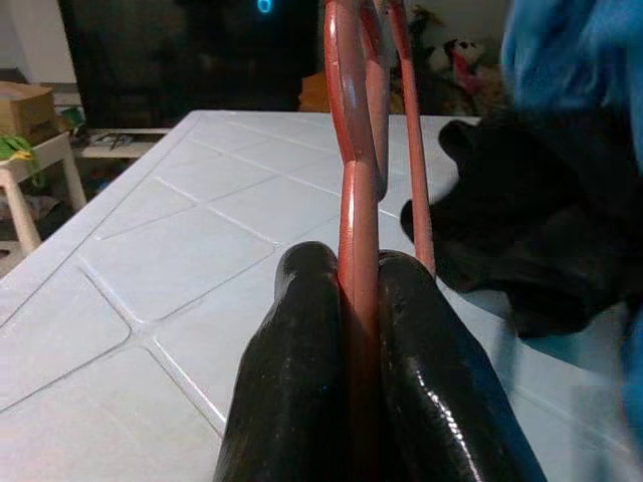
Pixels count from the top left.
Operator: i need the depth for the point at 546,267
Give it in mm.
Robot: 209 millimetres
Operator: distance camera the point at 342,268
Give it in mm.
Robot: 80 millimetres
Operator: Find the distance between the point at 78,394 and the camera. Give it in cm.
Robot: 17.2 centimetres
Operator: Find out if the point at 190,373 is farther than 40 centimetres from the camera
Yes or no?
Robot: no
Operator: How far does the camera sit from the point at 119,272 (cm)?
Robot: 25.5 centimetres
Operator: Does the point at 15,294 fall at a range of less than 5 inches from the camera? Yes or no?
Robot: no
